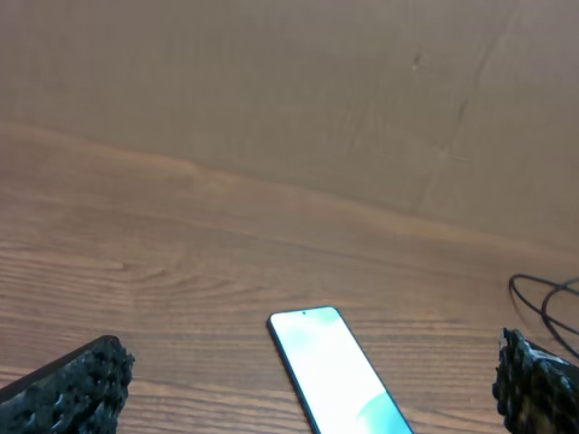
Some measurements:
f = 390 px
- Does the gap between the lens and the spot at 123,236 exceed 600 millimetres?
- no
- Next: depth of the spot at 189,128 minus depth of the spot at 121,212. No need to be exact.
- 129 millimetres
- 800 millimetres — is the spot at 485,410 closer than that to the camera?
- yes
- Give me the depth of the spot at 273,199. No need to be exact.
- 568 millimetres
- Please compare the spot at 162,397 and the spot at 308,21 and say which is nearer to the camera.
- the spot at 162,397
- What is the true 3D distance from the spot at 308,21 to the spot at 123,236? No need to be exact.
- 354 millimetres
